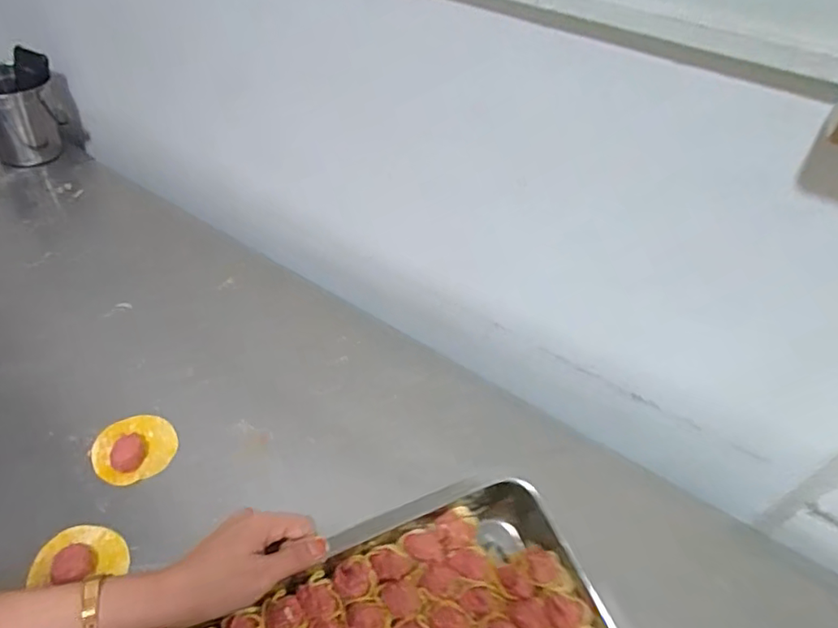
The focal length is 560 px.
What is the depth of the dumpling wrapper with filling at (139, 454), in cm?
60.0
